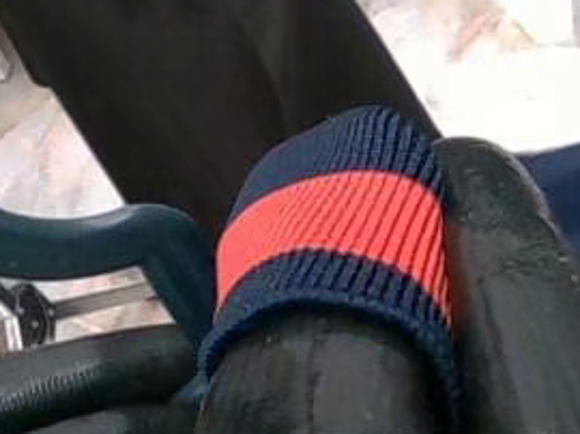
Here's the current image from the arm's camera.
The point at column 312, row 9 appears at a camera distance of 38.7 centimeters.
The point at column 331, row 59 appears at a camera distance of 40.2 centimeters.
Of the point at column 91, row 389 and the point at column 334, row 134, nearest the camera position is the point at column 334, row 134.
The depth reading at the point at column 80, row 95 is 57.5 centimeters.
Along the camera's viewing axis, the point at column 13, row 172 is 124.5 centimeters out.
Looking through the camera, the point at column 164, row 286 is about 11.4 centimeters away.
